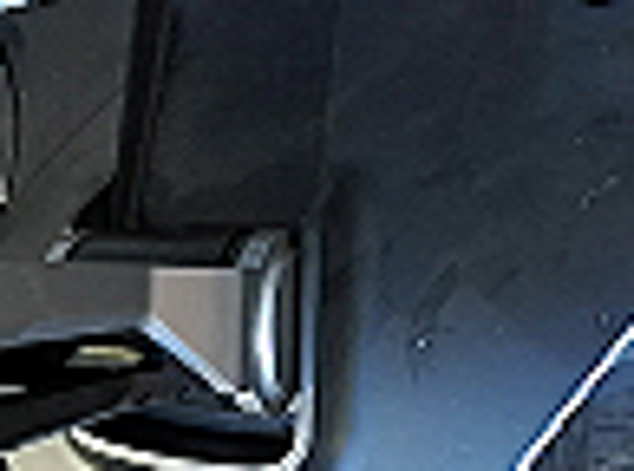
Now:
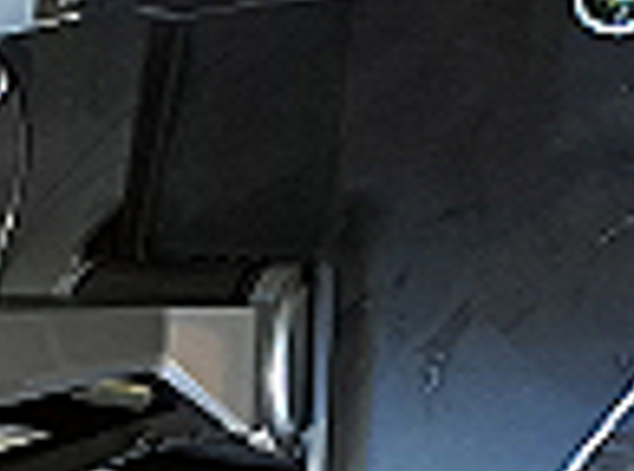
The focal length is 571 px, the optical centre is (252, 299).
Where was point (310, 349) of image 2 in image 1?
[297, 314]
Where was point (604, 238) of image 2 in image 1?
[585, 199]
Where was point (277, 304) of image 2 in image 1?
[264, 269]
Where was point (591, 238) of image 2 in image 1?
[573, 200]
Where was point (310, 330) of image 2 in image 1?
[297, 296]
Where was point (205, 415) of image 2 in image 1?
[193, 375]
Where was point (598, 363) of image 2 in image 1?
[579, 323]
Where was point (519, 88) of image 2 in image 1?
[503, 53]
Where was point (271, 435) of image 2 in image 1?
[257, 395]
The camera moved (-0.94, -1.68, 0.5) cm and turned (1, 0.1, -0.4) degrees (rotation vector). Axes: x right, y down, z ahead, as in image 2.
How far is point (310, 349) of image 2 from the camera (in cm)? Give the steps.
Match in image 1: (297, 314)
Lens distortion: small
Without the rotation = (297, 314) rotated by (-1, -0.1, 0.4) degrees = (296, 324)
Disparity in y = 324 - 349 = -25 px
Pixels from centre = 324 - 299 = 25 px
Depth = (focal length * move down - pixels from centre * move ahead) / disparity = (571 * (-1.68) - 25 * 0.5) / (-25) = (-959.28 - 12.5) / (-25) = -971.78 / (-25) = 38.9 cm
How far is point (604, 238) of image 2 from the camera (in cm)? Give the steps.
Match in image 1: (585, 199)
Lens distortion: small
Without the rotation = (585, 199) rotated by (-1, -0.1, 0.4) degrees = (583, 212)
Disparity in y = 212 - 238 = -26 px
Pixels from centre = 212 - 299 = -87 px
Depth = (focal length * move down - pixels from centre * move ahead) / disparity = (571 * (-1.68) - (-87) * 0.5) / (-26) = (-959.28 - (-43.5)) / (-26) = -915.78 / (-26) = 35.2 cm
